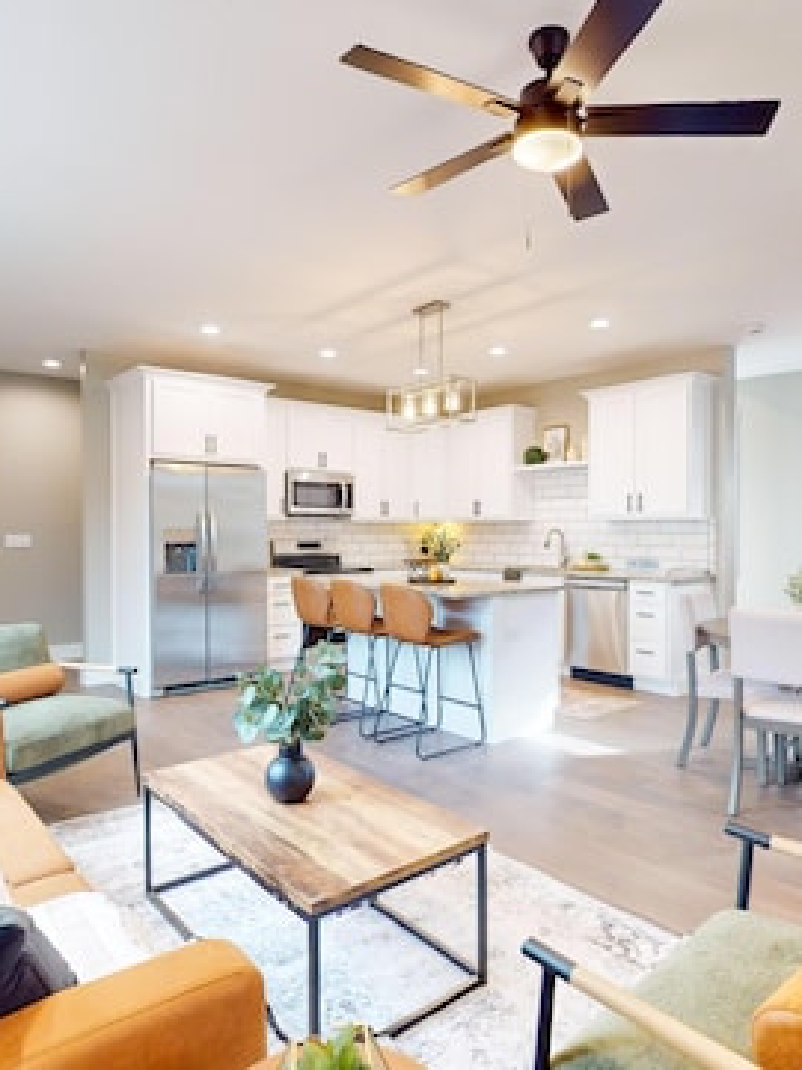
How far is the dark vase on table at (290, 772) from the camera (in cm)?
214.3
